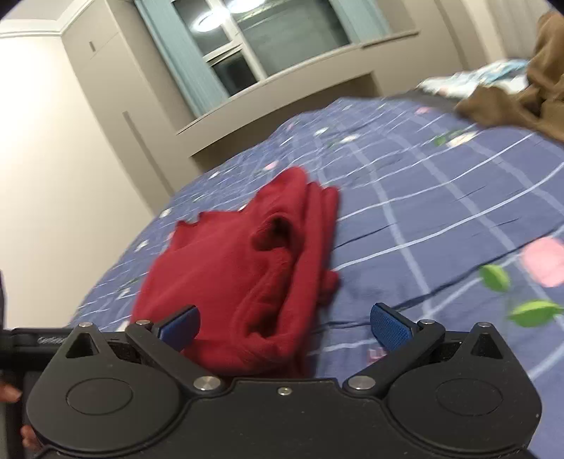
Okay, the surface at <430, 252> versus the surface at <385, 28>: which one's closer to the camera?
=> the surface at <430, 252>
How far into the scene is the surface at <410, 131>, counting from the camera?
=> 0.366m
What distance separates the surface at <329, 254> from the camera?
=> 0.199m
